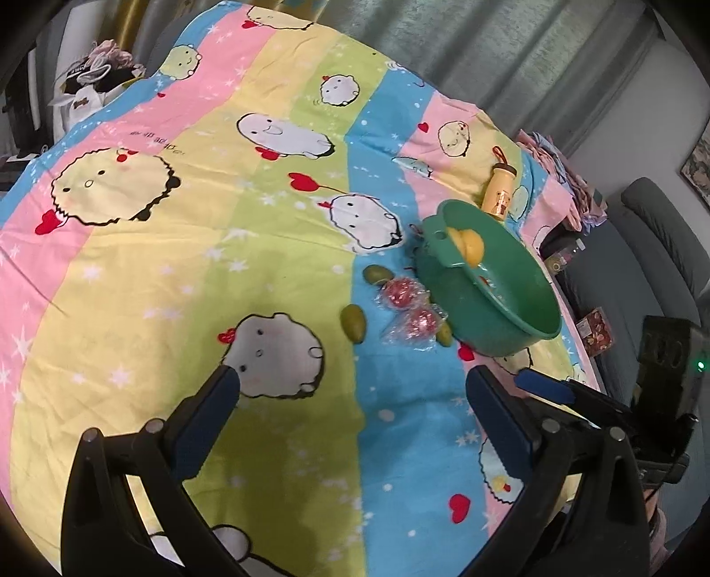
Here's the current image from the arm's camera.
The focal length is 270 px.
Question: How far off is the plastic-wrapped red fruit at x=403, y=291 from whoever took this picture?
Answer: About 0.239 m from the camera.

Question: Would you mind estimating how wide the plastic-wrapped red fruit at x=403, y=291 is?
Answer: The plastic-wrapped red fruit at x=403, y=291: about 0.036 m.

